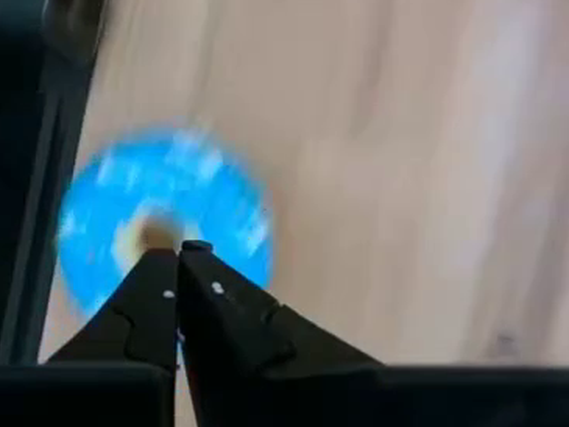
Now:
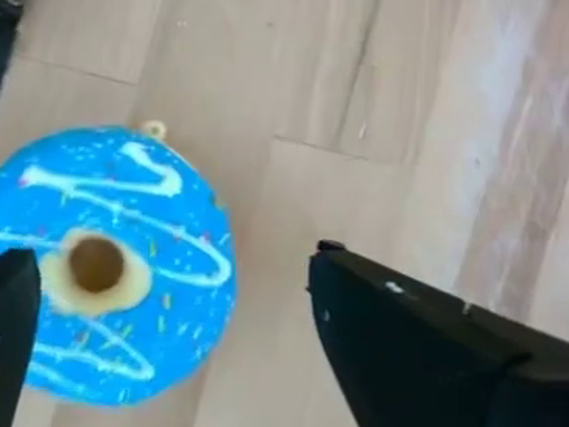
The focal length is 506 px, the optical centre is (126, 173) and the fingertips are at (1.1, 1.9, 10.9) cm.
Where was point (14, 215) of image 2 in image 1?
[96, 200]
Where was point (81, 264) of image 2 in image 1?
[150, 233]
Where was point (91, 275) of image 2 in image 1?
[156, 237]
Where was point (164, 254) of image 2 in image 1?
[211, 217]
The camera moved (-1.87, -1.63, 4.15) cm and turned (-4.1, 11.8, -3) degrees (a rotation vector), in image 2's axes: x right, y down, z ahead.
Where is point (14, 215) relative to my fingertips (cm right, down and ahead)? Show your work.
In image 1: (96, 200)
Lens distortion: small
Corrected for the turn = (96, 200) rotated by (4.1, -11.8, 3) degrees = (-12, 159)
Shift in y = 159 − 215 = -56 px
Pixels from centre = 159 − 173 = -14 px
Depth = (focal length × move down − pixels from centre × move ahead) / shift = (506 × (-1.63) − (-14) × 4.15) / (-56) = (-824.78 − (-58.1)) / (-56) = -766.68 / (-56) = 13.7 cm
Right of the camera = (x − centre x) × depth / focal length = (14 − 126) × 13.7 / 506 = -3.0 cm
Down from the camera = (y − centre y) × depth / focal length = (215 − 173) × 13.7 / 506 = 1.1 cm
Offset = (right, down, depth) − fingertips = (-3.0, 1.1, 13.7) − (1.1, 1.9, 10.9) = (-4.1, -0.8, 2.8) cm
Is that point where the fingertips would close? no
